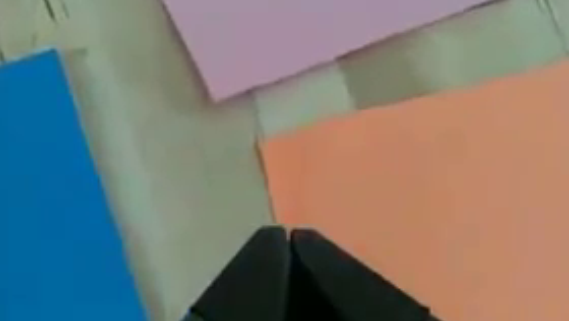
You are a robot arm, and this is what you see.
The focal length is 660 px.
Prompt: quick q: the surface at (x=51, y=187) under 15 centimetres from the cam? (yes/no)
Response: No

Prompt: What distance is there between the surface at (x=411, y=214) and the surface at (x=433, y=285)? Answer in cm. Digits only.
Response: 2.8

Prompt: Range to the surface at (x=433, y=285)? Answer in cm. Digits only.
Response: 25.6

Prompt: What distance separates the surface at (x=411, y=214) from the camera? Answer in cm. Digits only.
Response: 26.0

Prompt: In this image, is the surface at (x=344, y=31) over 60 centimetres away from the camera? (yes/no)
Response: No

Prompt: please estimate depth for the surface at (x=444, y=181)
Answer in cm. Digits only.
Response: 26.7

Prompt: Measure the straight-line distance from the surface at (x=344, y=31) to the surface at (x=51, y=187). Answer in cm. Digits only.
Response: 12.9

